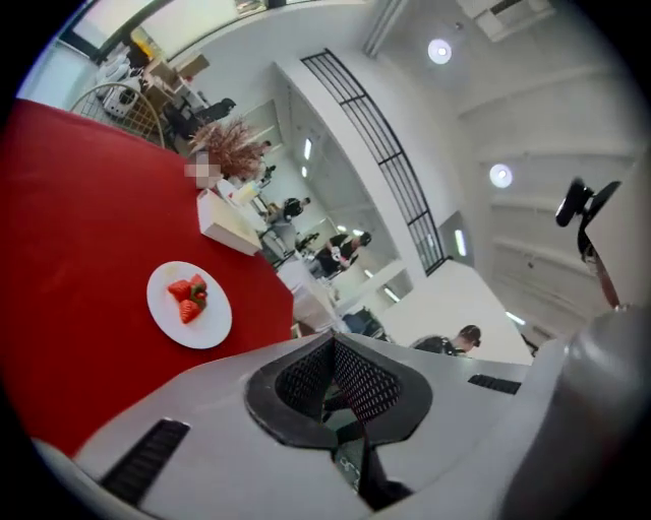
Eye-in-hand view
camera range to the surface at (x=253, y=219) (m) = 1.005
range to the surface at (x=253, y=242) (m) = 0.460
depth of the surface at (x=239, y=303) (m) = 0.304
